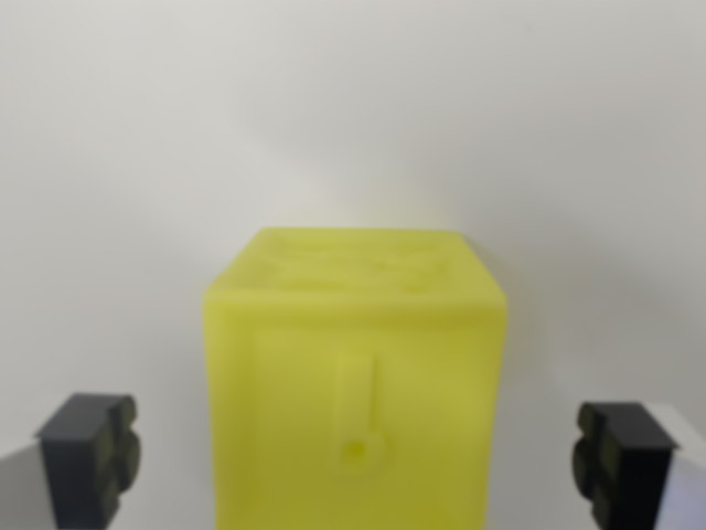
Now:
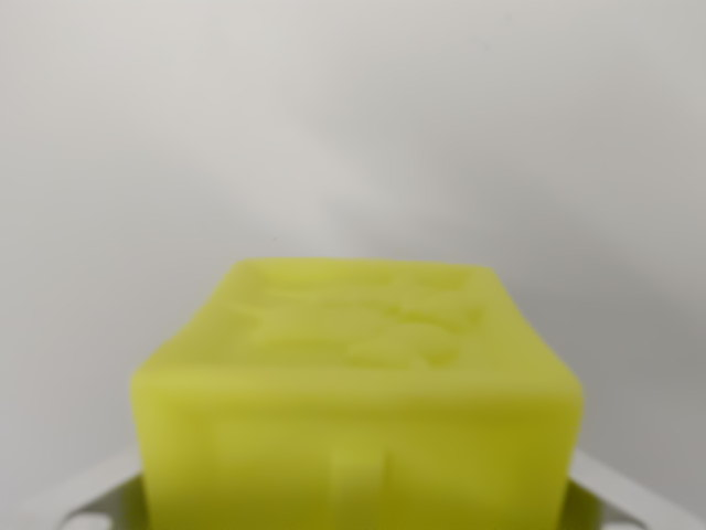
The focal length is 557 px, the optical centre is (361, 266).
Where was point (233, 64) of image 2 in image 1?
[185, 53]
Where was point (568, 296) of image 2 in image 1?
[636, 355]
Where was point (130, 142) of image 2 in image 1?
[50, 160]
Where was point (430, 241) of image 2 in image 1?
hidden
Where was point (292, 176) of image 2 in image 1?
[270, 202]
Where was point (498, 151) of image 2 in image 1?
[545, 167]
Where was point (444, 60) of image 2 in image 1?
[473, 44]
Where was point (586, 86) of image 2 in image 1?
[667, 79]
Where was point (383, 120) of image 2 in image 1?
[391, 127]
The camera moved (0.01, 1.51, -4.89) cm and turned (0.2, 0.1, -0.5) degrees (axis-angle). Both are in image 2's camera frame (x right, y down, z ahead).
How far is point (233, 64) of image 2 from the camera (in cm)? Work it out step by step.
Match in image 1: (185, 53)
Lens distortion: small
With the camera's turn undone = (185, 53) rotated by (-0.2, -0.1, 0.5) degrees = (186, 54)
Parallax in x = 186 - 233 = -47 px
Pixels from centre = 186 - 361 = -175 px
Depth = (focal length * move right - pixels from centre * move ahead) / parallax = (557 * 0.01 - (-175) * (-4.89)) / (-47) = (5.57 - 855.75) / (-47) = -850.18 / (-47) = 18.1 cm
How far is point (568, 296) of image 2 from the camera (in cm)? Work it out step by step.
Match in image 1: (636, 355)
Lens distortion: small
With the camera's turn undone = (636, 355) rotated by (-0.2, -0.1, 0.5) degrees = (634, 359)
Parallax in x = 634 - 568 = 66 px
Pixels from centre = 634 - 361 = 273 px
Depth = (focal length * move right - pixels from centre * move ahead) / parallax = (557 * 0.01 - 273 * (-4.89)) / 66 = (5.57 - (-1334.97)) / 66 = 1340.54 / 66 = 20.3 cm
